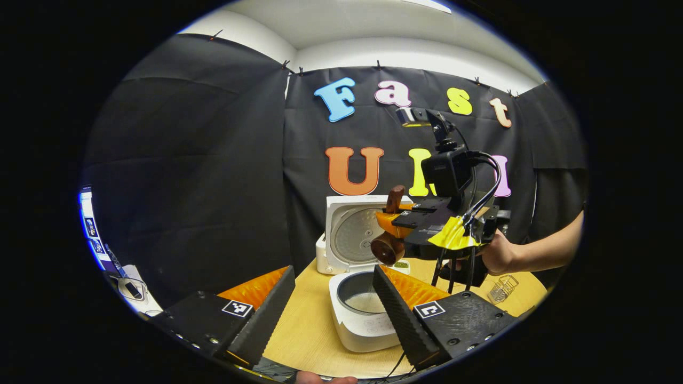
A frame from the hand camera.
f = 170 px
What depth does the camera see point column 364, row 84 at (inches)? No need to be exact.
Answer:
Roughly 32 in.
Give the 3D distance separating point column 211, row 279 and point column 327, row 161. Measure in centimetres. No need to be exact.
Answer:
Estimated: 89 cm.
